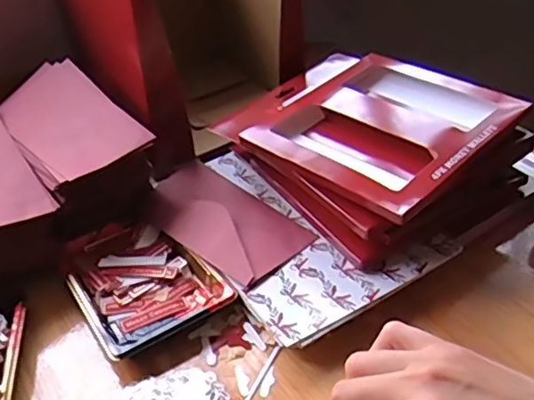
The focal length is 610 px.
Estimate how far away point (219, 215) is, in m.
0.57
